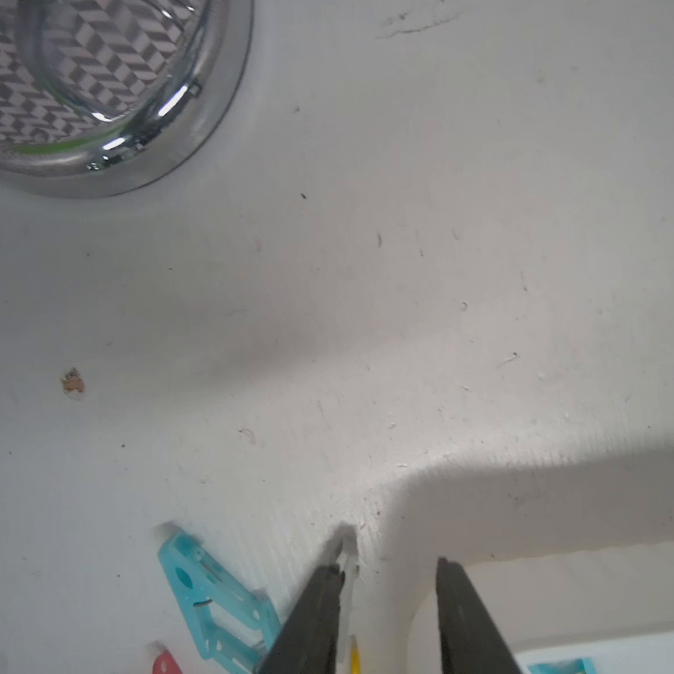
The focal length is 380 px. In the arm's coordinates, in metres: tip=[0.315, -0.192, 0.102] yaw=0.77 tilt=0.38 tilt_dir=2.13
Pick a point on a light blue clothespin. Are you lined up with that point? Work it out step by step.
Light blue clothespin: pixel (200, 582)
Spot straight below the gripper: (344, 440)
Error right in the image ≈ -0.067 m
Error up in the image ≈ -0.058 m
Image right, in the arm's axes = (cos(yaw), sin(yaw)) = (cos(0.77), sin(0.77)) = (0.718, 0.696)
Image up, in the arm's axes = (-sin(yaw), cos(yaw)) = (-0.696, 0.718)
Move = error right * image right + error up * image up = -0.067 * (0.718, 0.696) + (-0.058) * (-0.696, 0.718) = (-0.008, -0.088) m
Goal = tip + move = (0.315, -0.192) + (-0.008, -0.088) = (0.307, -0.280) m
Distance to move = sqrt((-0.008)^2 + (-0.088)^2) = 0.088 m
Lined up (within 0.02 m)? 0.088 >= 0.02, so no
